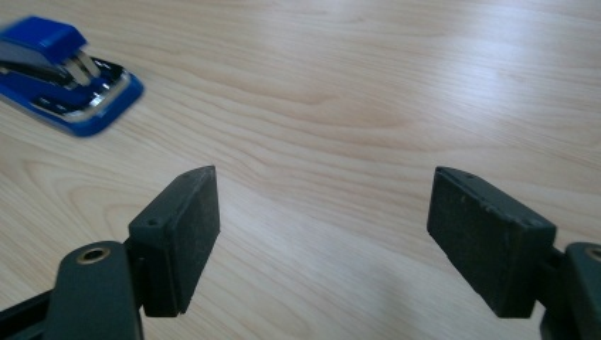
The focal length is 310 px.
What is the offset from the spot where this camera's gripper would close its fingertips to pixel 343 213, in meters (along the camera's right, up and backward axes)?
(0.013, -0.015, -0.042)

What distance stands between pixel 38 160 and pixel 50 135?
0.022 metres

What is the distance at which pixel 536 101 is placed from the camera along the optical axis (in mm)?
187

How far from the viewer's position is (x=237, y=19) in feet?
0.893

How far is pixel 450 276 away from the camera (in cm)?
13.3

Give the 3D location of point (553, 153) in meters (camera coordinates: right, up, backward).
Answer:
(0.136, 0.009, -0.164)

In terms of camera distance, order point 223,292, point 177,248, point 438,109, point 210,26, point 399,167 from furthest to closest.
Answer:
point 210,26 → point 438,109 → point 399,167 → point 223,292 → point 177,248

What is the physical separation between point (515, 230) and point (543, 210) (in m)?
0.107

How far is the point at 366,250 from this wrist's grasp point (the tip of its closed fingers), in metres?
0.049

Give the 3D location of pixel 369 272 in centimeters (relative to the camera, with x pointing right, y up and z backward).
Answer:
(3.1, -4.6, -13.7)

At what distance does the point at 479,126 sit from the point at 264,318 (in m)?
0.157

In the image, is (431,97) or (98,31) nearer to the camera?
(431,97)

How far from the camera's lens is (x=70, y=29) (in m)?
0.173

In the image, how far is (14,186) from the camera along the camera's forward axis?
0.600 ft

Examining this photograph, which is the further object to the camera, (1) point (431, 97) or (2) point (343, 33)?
(2) point (343, 33)

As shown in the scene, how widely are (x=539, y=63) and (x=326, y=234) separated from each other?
0.190m

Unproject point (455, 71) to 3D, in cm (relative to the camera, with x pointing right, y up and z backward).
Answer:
(10.6, 6.7, -20.8)

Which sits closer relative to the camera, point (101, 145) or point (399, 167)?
point (399, 167)

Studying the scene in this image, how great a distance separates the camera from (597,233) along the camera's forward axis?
0.138 meters

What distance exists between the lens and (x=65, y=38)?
0.172 meters

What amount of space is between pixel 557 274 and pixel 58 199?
22.1 centimetres

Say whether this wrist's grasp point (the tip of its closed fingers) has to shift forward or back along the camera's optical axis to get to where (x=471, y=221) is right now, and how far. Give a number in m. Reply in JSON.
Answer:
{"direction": "back", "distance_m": 0.033}

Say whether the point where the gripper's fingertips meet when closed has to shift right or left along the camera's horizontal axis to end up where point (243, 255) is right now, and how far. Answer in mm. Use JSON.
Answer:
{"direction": "left", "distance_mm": 36}

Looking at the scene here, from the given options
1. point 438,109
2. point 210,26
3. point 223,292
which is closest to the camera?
point 223,292

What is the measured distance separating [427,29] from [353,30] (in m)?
0.057

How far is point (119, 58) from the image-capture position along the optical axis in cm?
25.2

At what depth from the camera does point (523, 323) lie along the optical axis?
0.120 m
